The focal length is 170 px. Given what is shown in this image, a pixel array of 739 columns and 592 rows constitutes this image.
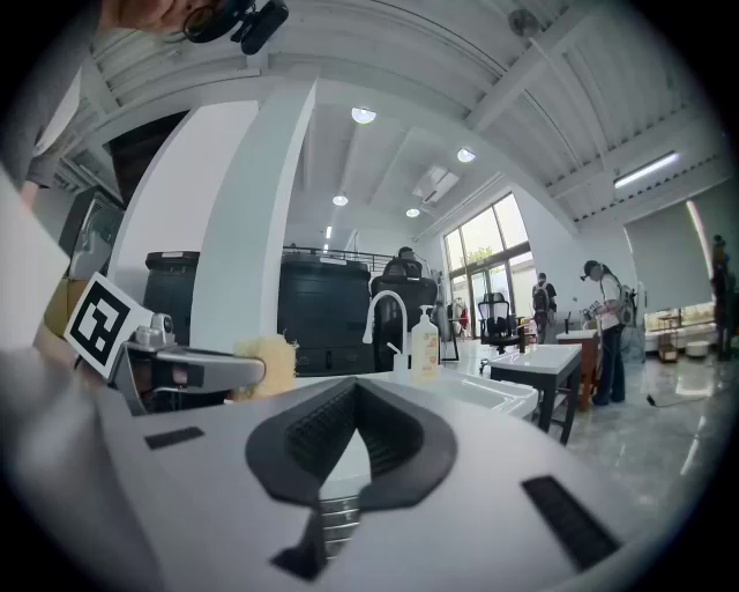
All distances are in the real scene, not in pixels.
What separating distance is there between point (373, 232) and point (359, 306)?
5.748 m

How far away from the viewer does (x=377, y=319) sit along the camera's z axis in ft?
3.578

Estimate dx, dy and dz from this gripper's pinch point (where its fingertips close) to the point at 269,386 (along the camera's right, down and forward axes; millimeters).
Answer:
(-92, 47, 58)

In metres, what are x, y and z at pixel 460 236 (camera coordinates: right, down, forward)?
(3.223, -1.913, 5.063)

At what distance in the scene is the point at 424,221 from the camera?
5.827 m

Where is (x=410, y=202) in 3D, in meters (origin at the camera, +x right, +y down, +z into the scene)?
(1.656, -3.092, 5.319)

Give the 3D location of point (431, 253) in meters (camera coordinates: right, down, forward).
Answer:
(2.544, -1.502, 5.963)

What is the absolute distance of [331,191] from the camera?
5213 millimetres

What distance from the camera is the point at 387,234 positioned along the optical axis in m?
6.245

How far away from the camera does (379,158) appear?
12.675 ft

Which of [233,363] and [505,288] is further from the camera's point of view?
[505,288]

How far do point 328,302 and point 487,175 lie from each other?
498.0 cm

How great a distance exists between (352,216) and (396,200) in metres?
1.600

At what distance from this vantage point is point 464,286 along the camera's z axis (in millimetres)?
4957

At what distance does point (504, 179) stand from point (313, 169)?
497.2cm

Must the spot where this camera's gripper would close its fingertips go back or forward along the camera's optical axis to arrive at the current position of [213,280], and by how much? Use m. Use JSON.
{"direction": "forward", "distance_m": 0.294}

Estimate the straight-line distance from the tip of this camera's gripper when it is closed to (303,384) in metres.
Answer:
0.558

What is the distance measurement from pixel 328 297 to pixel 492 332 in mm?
2607

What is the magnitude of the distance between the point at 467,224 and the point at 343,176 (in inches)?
159.65

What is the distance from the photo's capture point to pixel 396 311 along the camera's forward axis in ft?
3.616

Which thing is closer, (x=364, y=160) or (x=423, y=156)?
(x=423, y=156)

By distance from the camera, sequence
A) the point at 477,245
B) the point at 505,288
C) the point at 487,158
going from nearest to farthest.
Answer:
the point at 487,158 < the point at 505,288 < the point at 477,245

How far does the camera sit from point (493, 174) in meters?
3.019

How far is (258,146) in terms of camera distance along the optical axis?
0.494m

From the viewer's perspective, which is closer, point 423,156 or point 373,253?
point 423,156

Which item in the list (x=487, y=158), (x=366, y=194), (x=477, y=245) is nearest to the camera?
(x=487, y=158)

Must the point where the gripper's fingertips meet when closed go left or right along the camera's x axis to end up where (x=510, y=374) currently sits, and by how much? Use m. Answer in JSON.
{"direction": "right", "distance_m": 0.783}
